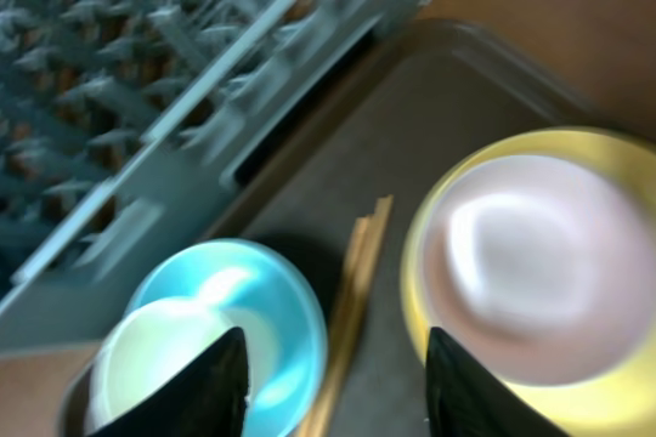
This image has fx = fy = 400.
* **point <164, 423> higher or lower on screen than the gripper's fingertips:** Lower.
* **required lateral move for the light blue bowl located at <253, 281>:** Left.
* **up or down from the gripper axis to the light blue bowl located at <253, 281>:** Down.
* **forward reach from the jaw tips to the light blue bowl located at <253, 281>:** 6 in.
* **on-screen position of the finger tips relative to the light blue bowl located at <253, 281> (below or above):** Below.
